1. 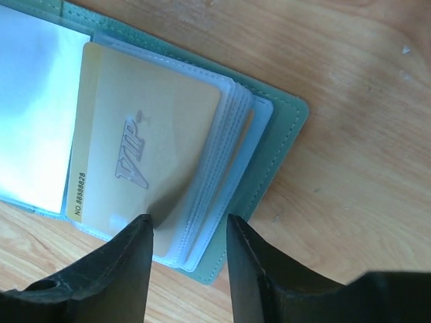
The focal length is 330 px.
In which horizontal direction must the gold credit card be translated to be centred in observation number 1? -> right
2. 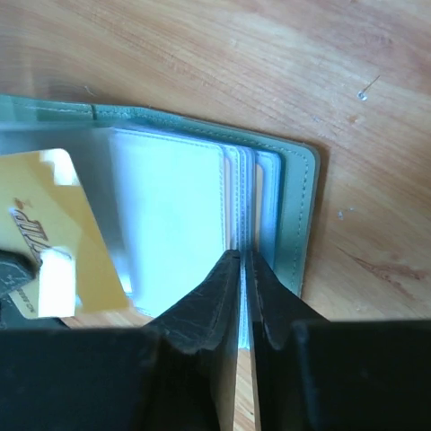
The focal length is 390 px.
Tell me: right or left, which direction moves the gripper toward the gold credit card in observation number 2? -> left
